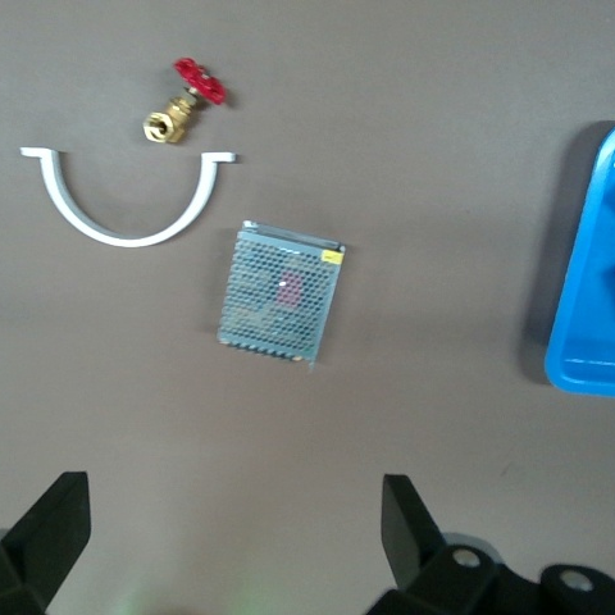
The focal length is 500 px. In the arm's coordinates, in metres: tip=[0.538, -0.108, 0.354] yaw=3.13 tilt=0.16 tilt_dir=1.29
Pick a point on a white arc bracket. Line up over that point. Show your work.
White arc bracket: at (50, 159)
Going straight down, the gripper lands at: (270, 295)
Offset right in the picture ≈ -0.208 m
Offset up in the picture ≈ 0.133 m
Picture right, in the arm's axes = (cos(yaw), sin(yaw)) = (cos(3.13), sin(3.13)) = (-1.000, 0.012)
Picture up, in the arm's axes = (-sin(yaw), cos(yaw)) = (-0.012, -1.000)
Move = offset right * picture right + offset up * picture up = -0.208 * (-1.000, 0.012) + 0.133 * (-0.012, -1.000) = (0.206, -0.135) m
Target = tip + move = (0.538, -0.108) + (0.206, -0.135) = (0.744, -0.243) m
Distance to move = sqrt(0.206^2 + (-0.135)^2) = 0.246 m
Already lined up (within 0.02 m)? 0.246 >= 0.02, so no
